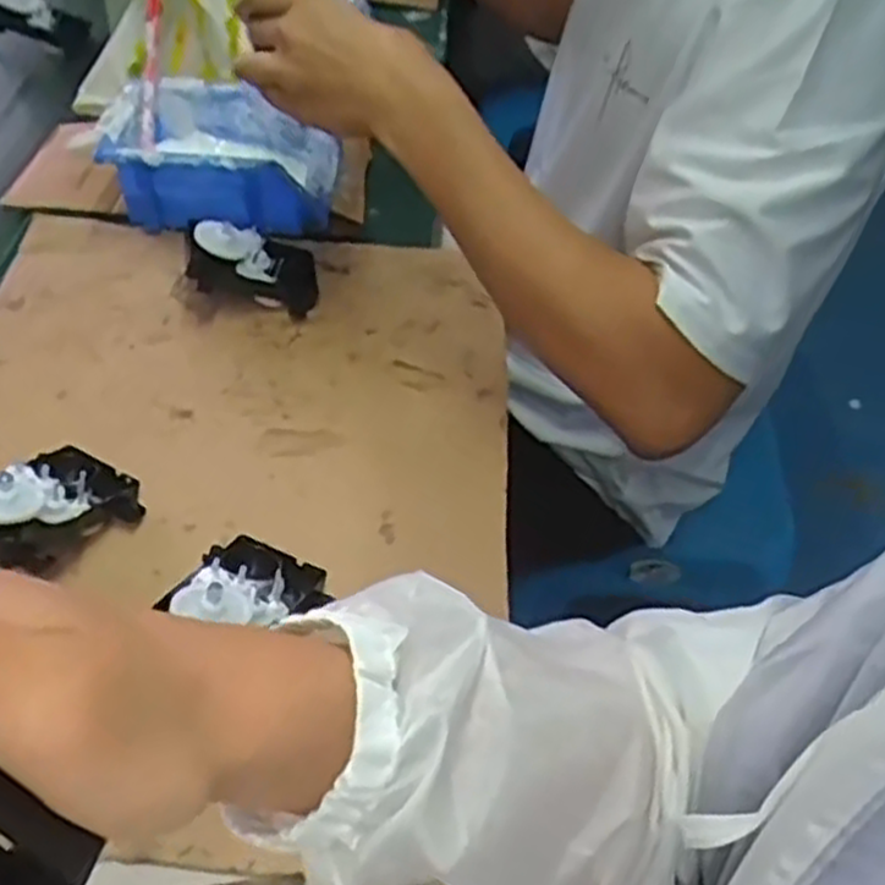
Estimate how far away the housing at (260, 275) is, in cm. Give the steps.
Endpoints: (188, 249), (318, 286)
True size ≈ 10.7 cm
Size in the image = √((318 − 188)² + (286 − 249)²) = 135 px
Focal length ≈ 910 px
Distance = focal length × true size ÷ size in the image = 910 × 10.7 ÷ 135 = 72.1 cm
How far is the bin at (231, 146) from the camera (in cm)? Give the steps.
Endpoints: (95, 148), (340, 160)
True size ≈ 21.7 cm
Size in the image = √((340 − 95)² + (160 − 148)²) = 245 px
Distance = focal length × true size ÷ size in the image = 910 × 21.7 ÷ 245 = 80.6 cm
